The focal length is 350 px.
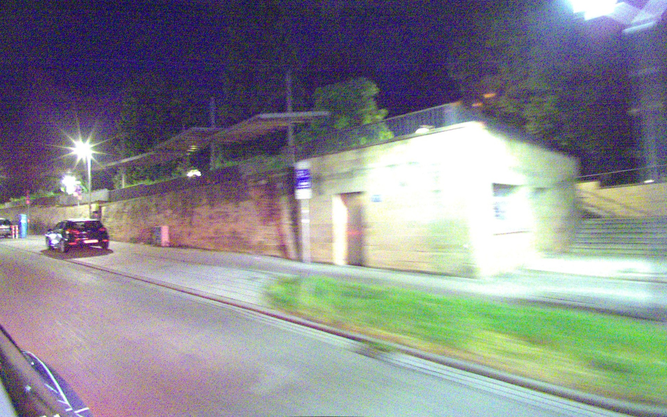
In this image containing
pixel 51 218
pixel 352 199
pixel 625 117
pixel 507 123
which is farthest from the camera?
pixel 51 218

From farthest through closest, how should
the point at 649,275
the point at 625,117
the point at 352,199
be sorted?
the point at 625,117 → the point at 352,199 → the point at 649,275

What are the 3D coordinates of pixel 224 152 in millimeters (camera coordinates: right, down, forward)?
(-9598, -4965, 32043)

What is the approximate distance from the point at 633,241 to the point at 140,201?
73.1 ft

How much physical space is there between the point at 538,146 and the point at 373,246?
6390 mm

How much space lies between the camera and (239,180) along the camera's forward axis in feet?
46.5

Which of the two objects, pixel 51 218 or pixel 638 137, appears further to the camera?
pixel 51 218

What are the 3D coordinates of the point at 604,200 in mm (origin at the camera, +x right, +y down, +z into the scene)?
(13339, -323, 16749)

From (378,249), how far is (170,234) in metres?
11.9

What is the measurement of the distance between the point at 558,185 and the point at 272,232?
33.4 feet

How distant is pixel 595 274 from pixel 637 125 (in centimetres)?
1554

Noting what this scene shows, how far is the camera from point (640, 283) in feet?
23.1

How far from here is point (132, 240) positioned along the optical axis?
19625 millimetres

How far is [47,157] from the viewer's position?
44345mm

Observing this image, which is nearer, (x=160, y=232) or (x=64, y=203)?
(x=160, y=232)

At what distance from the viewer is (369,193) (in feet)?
32.4

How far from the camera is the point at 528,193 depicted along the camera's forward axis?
10211 millimetres

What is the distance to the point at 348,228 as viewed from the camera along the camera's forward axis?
35.6 feet

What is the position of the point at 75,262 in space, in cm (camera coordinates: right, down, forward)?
(-907, 191, 1246)

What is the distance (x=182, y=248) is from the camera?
16.0 meters

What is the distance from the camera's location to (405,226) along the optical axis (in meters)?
9.16

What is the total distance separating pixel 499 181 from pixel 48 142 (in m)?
65.8

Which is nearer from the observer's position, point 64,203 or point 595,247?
point 595,247
